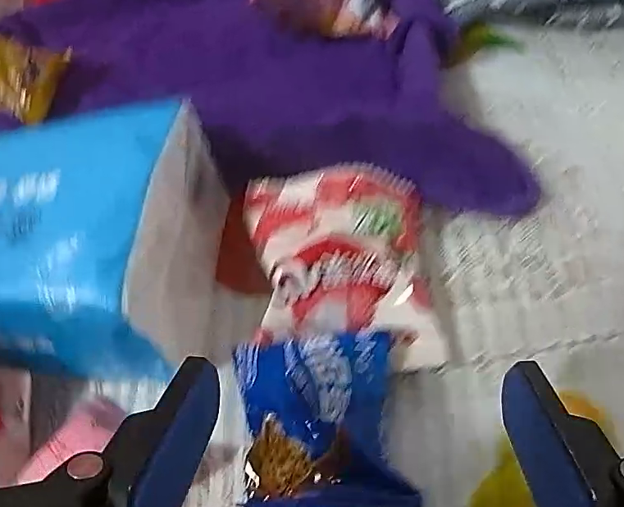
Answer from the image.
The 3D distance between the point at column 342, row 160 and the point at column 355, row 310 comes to 6.2 cm.
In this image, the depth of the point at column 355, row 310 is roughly 16.4 cm.
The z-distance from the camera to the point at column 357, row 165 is 19.2 cm.
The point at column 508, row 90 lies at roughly 23.0 cm from the camera.
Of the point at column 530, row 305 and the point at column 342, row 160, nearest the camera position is the point at column 530, row 305.
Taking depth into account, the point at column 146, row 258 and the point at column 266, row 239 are 4.5 cm apart.
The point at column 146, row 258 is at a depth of 14.8 cm.
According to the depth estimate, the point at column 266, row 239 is 17.5 cm from the camera.
